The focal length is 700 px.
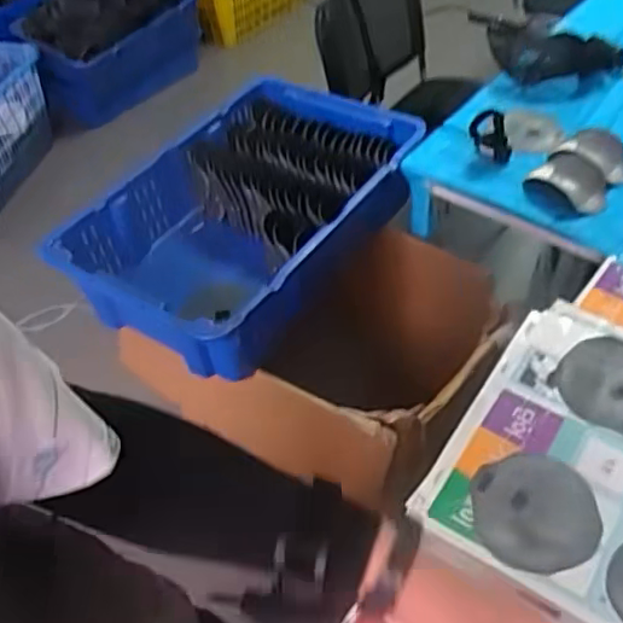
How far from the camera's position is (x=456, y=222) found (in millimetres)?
2341

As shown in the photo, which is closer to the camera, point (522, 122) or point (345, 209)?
point (345, 209)

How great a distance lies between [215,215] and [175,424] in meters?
1.041

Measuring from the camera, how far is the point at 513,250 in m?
2.316

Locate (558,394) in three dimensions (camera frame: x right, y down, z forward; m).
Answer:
(0.337, 0.113, 0.952)

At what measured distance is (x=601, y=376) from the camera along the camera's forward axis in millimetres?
963

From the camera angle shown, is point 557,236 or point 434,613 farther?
point 557,236

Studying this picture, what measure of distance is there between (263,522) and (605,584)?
0.492 meters

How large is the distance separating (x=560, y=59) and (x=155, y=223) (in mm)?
972

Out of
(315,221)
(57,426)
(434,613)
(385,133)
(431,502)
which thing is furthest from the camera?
(385,133)

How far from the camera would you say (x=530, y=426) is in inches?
36.16

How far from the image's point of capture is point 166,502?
49.4 centimetres

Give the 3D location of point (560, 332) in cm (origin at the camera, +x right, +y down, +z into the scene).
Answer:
(36.3, 3.1, 101.3)

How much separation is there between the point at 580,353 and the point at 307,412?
461 millimetres

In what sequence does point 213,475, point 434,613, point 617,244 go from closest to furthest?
point 434,613
point 213,475
point 617,244

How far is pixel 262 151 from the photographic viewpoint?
4.804ft

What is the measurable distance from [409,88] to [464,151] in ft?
3.325

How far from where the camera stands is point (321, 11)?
1823mm

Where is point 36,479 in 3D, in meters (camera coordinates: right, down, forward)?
(-0.146, 0.090, 0.376)

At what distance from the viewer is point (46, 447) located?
1.162ft

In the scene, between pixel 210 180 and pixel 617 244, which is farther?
pixel 210 180

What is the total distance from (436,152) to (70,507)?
1071 mm

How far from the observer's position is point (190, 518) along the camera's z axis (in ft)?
1.607
